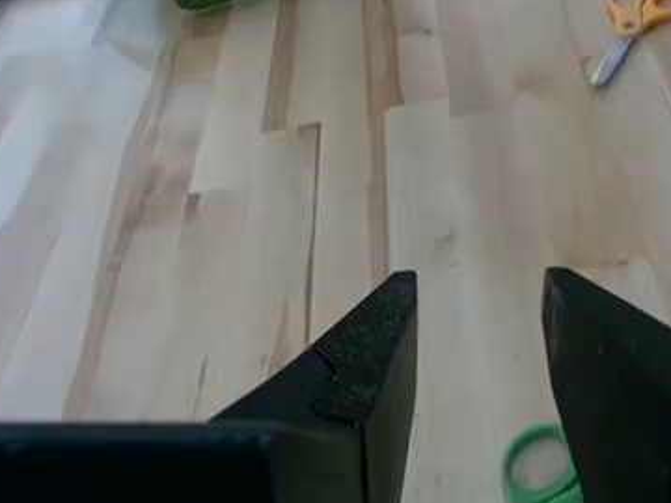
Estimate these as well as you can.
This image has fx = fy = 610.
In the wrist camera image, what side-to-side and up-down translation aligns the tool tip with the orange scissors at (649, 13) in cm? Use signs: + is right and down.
+13.9, -2.7

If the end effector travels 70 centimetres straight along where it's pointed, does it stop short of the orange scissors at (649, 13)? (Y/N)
N.

